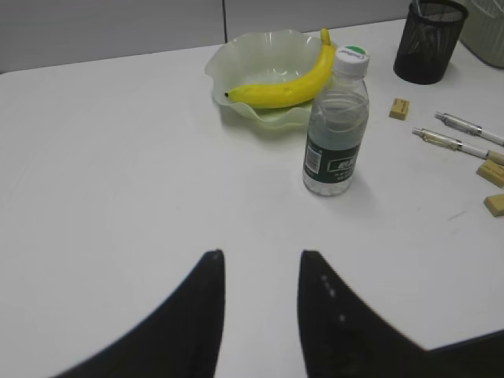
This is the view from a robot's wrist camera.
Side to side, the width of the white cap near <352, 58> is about 3.0 cm.
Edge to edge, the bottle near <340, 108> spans 5.6 cm.
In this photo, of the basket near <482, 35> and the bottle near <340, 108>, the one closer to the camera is the bottle.
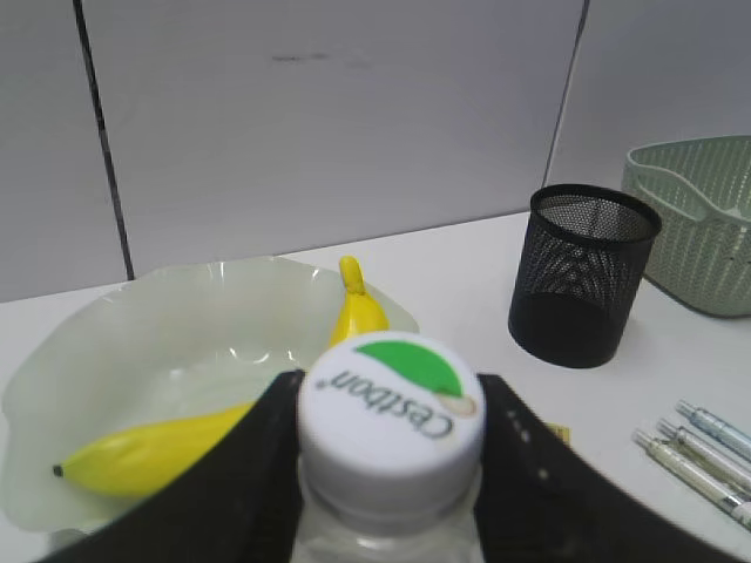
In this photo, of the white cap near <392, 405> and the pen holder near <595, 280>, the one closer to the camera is the white cap.
